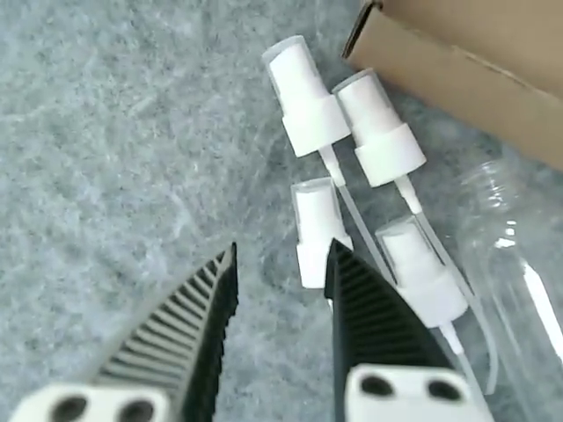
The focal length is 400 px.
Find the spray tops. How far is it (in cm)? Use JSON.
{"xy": [317, 229], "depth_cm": 15.0}
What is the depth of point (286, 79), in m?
0.15
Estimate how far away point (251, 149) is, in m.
0.16
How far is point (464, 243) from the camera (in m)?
0.16
